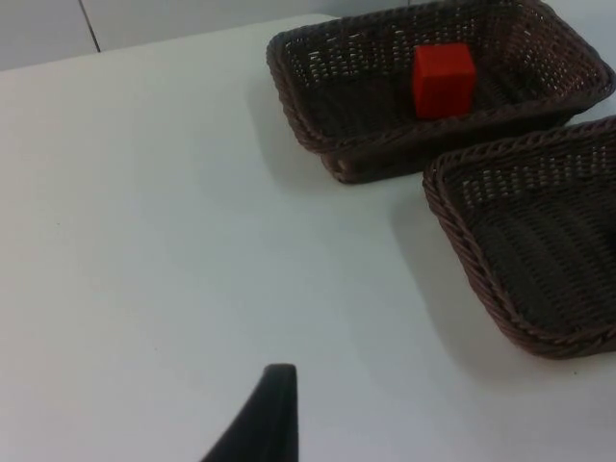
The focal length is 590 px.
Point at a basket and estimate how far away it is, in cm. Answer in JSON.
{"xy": [341, 72], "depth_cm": 62.2}
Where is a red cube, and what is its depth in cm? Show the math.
Pixel: (444, 72)
Opposite edges: (413, 81), (475, 81)
Span in pixels = 475 − 413 = 62 px
Actual span ≈ 5.7 cm
Distance = focal length × actual span ÷ span in pixels = 590 × 5.7 ÷ 62 = 54.2 cm
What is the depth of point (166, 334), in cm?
46.0
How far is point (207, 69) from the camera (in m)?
0.686
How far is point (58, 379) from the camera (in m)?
0.439
